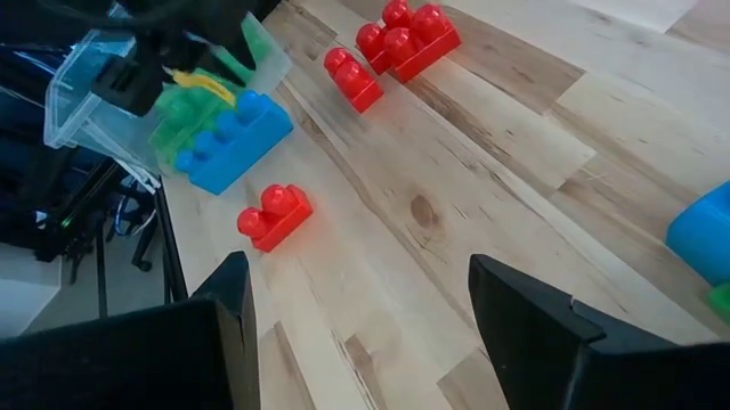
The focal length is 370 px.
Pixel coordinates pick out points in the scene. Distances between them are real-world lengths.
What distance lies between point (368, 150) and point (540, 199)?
0.16 m

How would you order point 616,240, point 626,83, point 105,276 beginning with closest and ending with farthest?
point 616,240
point 626,83
point 105,276

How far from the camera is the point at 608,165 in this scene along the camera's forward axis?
0.23 meters

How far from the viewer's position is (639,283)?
199 millimetres

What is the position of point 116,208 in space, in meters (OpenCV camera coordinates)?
(-1.618, 0.020, 2.319)

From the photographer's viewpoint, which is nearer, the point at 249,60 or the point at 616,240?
the point at 616,240

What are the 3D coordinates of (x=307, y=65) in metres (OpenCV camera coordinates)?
(-0.079, -0.171, 0.448)

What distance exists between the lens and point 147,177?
1.713ft

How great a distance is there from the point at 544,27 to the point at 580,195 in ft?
0.49

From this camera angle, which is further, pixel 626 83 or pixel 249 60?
pixel 249 60

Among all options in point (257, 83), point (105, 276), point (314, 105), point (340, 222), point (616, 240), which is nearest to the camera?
point (616, 240)

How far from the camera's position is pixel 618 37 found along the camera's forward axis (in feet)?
0.84

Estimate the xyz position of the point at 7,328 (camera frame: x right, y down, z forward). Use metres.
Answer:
(-2.450, 0.825, 2.460)

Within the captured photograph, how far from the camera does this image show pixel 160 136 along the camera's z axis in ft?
1.52

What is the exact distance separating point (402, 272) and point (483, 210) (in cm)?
7.5

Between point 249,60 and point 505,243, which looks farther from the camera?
point 249,60

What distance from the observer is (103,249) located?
95.60 inches

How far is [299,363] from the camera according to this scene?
0.29m

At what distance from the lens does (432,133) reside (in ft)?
1.02

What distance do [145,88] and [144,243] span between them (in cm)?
219.5

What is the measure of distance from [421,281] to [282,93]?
305 millimetres

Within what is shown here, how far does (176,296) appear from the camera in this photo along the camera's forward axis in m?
0.41

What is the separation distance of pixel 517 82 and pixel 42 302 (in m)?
3.37
